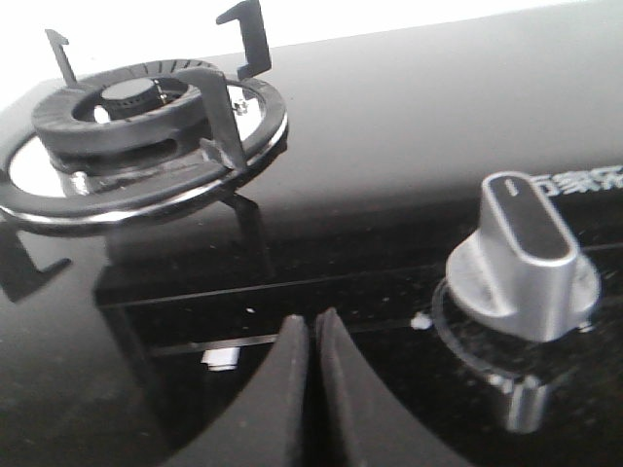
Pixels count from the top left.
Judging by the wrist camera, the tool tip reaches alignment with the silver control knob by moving up.
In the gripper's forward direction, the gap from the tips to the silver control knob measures 0.01 meters.
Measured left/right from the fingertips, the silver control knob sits 0.06 meters right.
